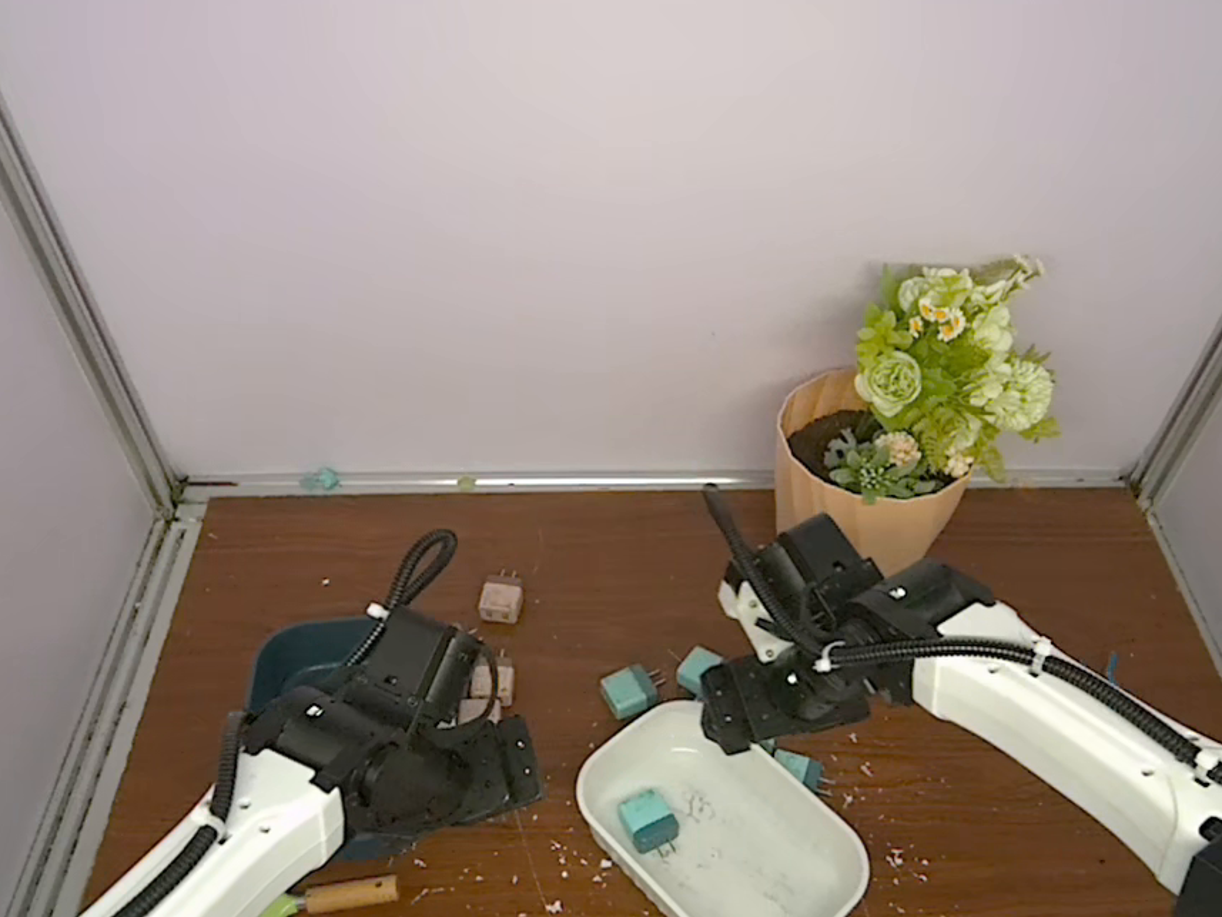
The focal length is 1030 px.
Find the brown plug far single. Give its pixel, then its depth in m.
(499, 596), 1.100 m
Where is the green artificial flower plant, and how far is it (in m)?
(944, 384), 0.934 m
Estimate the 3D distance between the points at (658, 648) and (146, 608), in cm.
58.0
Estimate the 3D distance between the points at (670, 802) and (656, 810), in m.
0.032
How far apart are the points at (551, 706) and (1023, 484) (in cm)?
65.7
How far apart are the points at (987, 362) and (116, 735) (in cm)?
91.9
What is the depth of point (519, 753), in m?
0.755
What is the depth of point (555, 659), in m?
1.086
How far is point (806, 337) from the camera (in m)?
1.094
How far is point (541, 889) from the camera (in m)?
0.917
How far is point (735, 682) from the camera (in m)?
0.775
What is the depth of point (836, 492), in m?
0.979
